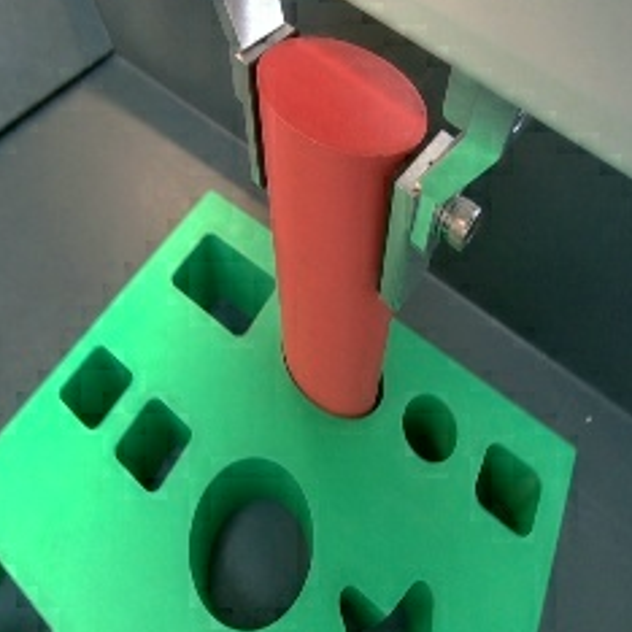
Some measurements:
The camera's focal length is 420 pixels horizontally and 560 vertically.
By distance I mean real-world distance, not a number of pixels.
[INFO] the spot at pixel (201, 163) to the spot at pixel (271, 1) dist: 23.0 centimetres
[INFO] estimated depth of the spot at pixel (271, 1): 13.2 centimetres
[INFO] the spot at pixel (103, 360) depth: 22.2 centimetres
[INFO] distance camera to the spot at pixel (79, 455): 19.1 centimetres
